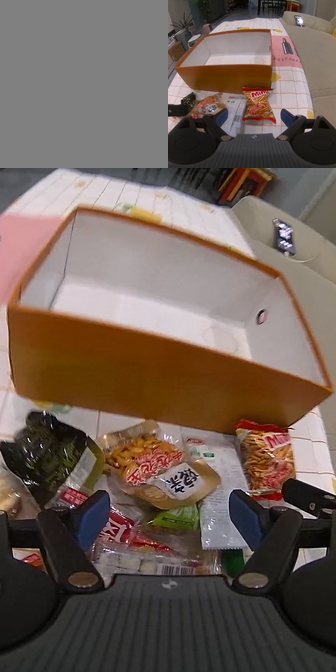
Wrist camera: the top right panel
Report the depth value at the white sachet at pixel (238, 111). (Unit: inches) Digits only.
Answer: 9.1
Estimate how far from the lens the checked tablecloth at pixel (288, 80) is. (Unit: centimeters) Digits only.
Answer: 31.2
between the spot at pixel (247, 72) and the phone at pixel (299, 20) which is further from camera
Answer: phone at pixel (299, 20)
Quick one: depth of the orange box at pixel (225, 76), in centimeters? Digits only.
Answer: 23.6
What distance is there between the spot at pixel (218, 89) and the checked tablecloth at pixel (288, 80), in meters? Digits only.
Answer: 0.231
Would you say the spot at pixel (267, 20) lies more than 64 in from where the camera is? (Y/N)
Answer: N.
